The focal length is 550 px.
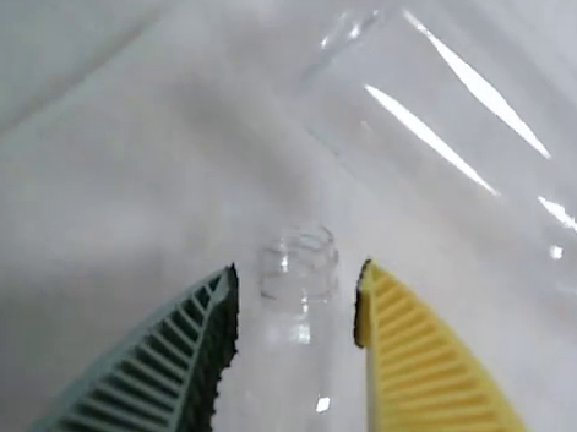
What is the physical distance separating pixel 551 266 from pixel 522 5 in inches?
2.57

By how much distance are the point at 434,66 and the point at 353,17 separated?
0.022 metres

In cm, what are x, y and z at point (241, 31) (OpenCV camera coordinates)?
(-1.0, -4.1, 12.3)

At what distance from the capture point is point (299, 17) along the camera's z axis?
0.399 feet

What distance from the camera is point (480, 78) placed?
12.6 cm

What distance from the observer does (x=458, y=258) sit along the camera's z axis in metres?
0.143

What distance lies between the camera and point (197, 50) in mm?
125

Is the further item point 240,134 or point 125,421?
point 240,134

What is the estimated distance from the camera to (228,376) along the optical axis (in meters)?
0.157

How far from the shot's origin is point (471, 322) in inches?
5.91

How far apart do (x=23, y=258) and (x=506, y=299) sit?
128 millimetres

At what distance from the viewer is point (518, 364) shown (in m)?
0.155

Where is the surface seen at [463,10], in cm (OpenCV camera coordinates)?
(3.8, -4.5, 12.1)

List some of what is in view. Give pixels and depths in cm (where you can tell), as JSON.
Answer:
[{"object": "white bench", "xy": [36, 152], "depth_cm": 13.4}, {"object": "slim clear bottle", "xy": [300, 274]}]

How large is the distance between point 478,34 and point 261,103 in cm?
5.1

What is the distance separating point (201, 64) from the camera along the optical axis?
0.126 meters
